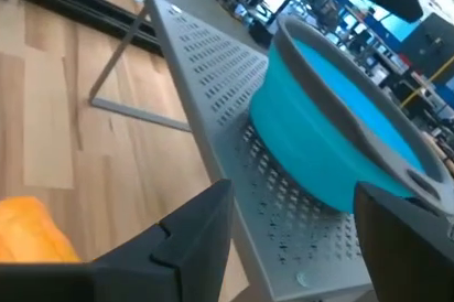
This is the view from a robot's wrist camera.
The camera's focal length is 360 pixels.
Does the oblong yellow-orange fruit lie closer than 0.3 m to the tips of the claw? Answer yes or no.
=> Yes
